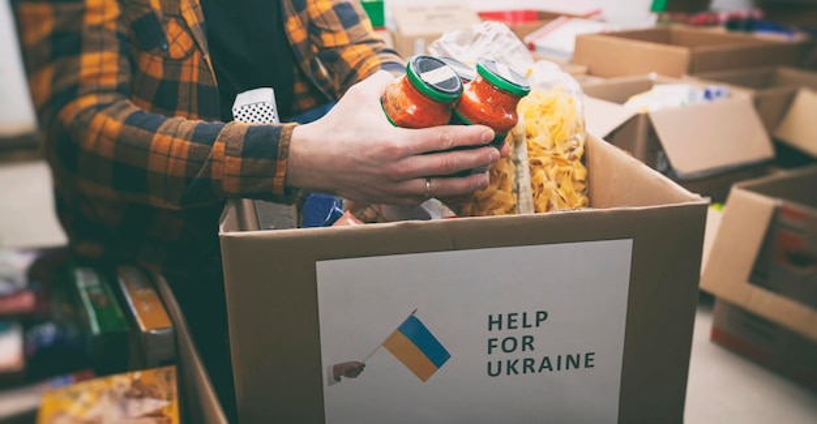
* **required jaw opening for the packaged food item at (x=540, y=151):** 0.10 m.
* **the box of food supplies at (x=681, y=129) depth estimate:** 1.62 m.
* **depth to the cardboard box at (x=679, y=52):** 1.89 m.
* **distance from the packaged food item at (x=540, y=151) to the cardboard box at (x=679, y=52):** 0.95 m.
